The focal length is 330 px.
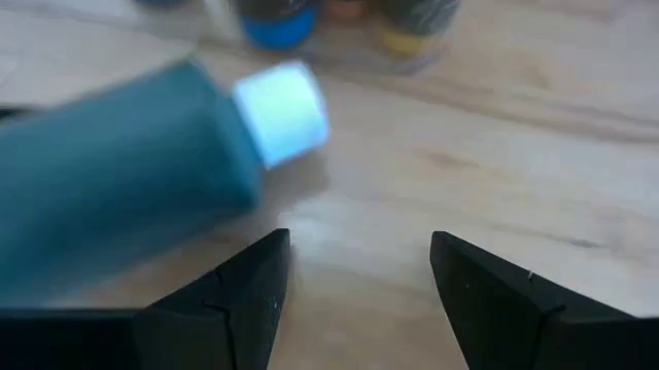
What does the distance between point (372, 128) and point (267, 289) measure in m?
0.080

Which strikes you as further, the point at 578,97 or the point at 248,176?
the point at 578,97

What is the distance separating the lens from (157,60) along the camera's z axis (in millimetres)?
149

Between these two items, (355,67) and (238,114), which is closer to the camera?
(238,114)

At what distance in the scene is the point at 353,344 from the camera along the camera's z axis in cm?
10.6

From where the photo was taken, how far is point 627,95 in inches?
5.59

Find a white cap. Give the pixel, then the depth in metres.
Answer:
[280,111], 0.095 metres

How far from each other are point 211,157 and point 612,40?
185mm

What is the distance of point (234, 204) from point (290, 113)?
30mm

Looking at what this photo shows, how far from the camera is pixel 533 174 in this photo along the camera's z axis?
12.8 centimetres

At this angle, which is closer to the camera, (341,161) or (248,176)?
(248,176)

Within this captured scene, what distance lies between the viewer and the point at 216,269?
74 millimetres

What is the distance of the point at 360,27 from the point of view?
0.469 feet

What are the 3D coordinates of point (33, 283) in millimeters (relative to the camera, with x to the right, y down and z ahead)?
(-71, 23, 79)

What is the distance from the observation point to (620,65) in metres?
0.148

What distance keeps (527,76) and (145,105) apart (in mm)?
149

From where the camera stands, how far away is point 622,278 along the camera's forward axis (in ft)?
0.373

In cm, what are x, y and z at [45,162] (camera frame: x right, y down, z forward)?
(-6.3, -0.5, 7.3)
